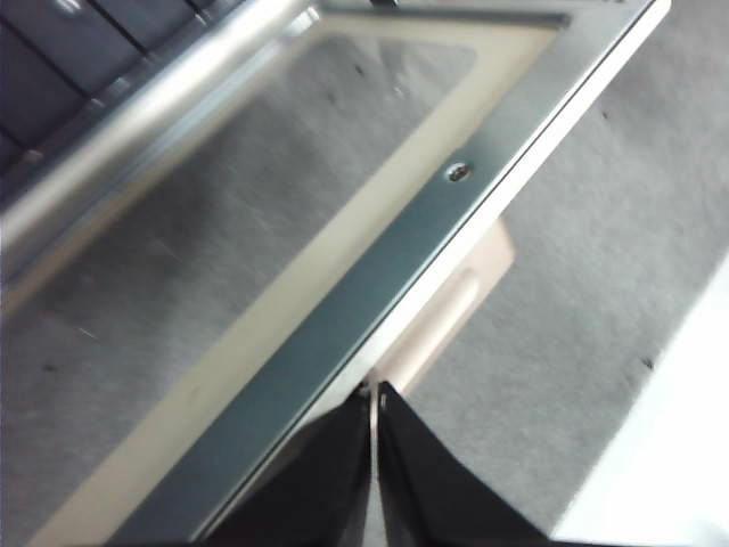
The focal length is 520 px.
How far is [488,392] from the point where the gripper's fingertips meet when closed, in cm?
19.3

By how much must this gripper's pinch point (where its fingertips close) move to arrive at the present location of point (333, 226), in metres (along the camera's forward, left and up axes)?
(0.016, 0.012, 0.043)

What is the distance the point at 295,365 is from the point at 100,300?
18.1cm

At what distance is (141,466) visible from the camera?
114 millimetres

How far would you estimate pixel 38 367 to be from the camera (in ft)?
0.785

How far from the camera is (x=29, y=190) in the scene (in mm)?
239

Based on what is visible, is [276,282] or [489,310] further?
[489,310]

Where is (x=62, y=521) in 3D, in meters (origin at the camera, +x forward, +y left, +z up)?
(0.117, 0.070, -0.056)

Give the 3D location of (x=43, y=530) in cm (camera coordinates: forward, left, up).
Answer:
(11.9, 7.6, -5.9)

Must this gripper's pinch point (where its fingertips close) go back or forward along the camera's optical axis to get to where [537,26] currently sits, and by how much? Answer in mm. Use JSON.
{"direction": "forward", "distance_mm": 29}

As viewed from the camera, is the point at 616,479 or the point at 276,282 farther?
the point at 616,479

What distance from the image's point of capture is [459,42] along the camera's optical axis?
0.573 feet

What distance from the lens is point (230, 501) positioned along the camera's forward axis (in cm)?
9.4

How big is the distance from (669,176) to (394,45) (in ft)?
0.751

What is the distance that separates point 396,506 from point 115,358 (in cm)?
20.4

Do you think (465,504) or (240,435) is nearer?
(465,504)

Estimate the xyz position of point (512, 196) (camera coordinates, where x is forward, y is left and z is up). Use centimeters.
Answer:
(11.8, -3.2, 1.8)

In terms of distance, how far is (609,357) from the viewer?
32.4cm

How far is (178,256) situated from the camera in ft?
0.852

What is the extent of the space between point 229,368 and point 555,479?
252 mm

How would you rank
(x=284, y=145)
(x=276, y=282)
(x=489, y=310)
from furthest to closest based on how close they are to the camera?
(x=489, y=310)
(x=284, y=145)
(x=276, y=282)

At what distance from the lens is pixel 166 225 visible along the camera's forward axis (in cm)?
26.0

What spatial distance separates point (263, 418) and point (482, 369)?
217 mm

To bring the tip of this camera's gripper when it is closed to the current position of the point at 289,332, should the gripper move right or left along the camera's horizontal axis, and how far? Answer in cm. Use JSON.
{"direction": "left", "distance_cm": 2.0}

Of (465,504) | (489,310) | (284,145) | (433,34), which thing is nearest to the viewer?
(465,504)

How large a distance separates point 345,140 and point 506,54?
0.149 m

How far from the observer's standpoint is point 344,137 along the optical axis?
0.290 m
